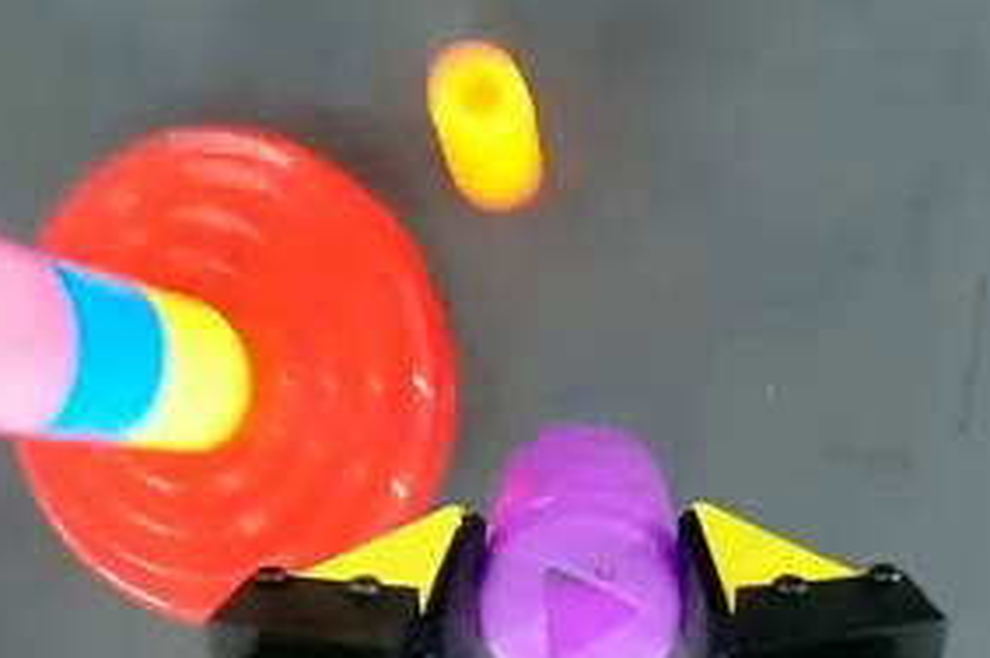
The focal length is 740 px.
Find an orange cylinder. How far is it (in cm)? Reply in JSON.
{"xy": [477, 89], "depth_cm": 21.1}
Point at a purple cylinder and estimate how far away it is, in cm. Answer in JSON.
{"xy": [585, 561], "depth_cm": 8.8}
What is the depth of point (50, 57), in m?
0.255
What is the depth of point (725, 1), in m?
0.272
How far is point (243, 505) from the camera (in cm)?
20.7
